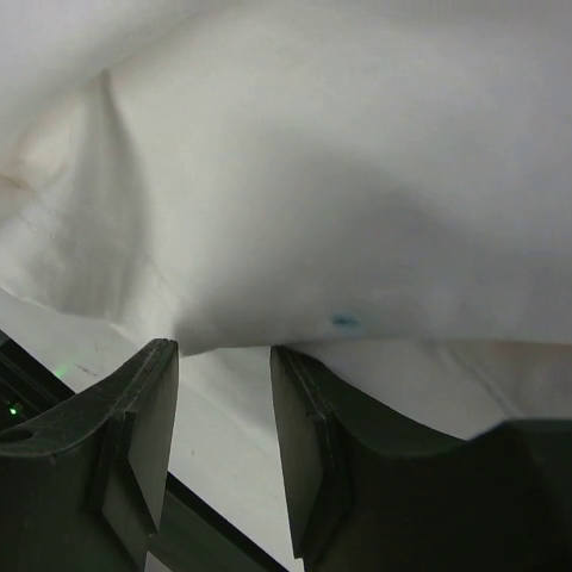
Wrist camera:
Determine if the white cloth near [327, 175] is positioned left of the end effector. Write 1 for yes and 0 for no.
0

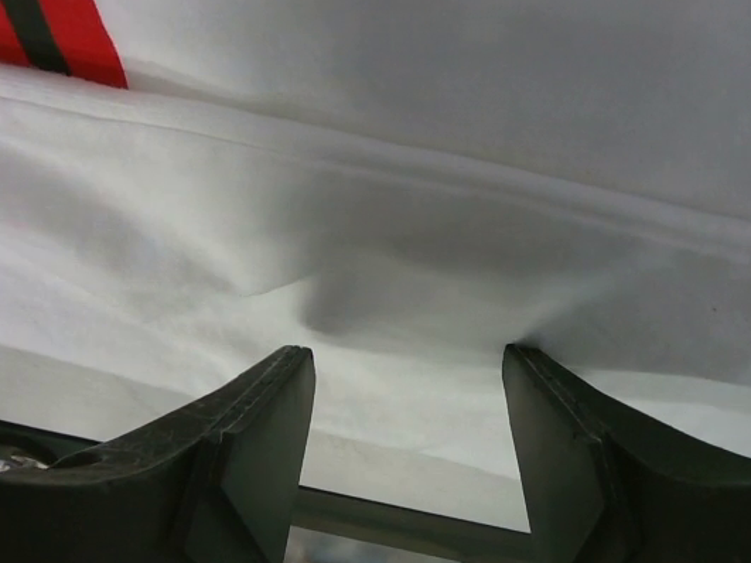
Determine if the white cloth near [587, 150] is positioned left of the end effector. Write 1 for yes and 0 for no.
0

